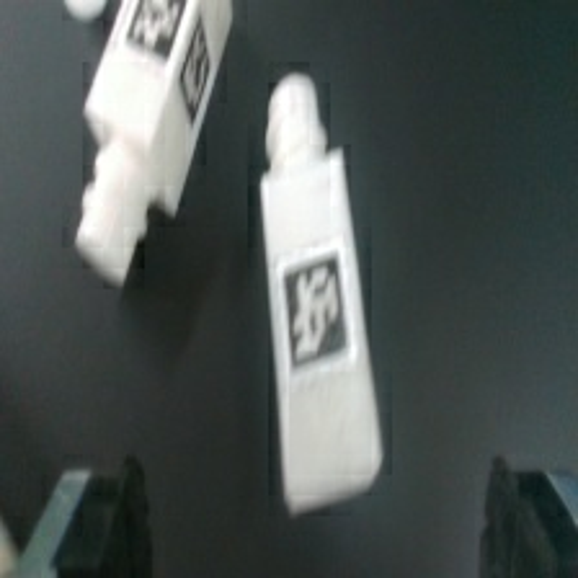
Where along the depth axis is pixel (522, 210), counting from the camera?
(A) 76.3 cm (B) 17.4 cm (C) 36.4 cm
(B)

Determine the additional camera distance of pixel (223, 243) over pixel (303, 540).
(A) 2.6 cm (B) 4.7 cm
(A)

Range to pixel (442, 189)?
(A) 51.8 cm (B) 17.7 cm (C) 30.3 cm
(B)

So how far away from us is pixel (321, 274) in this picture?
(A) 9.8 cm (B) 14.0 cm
(B)

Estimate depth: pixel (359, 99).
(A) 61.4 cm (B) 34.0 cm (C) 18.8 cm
(C)

